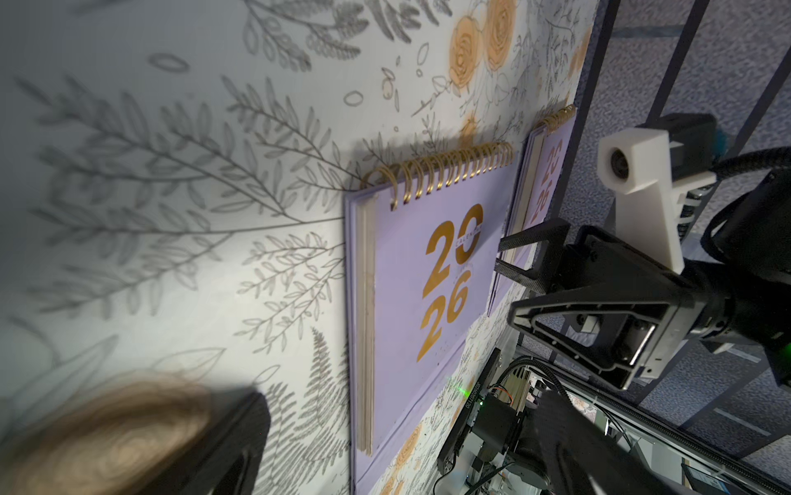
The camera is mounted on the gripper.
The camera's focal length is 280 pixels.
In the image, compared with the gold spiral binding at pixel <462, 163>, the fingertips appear lower.
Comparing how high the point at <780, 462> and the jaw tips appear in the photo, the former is lower.
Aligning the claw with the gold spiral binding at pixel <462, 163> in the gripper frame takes 34 mm to the right and 58 mm up.
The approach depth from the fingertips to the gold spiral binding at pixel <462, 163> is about 89 mm.
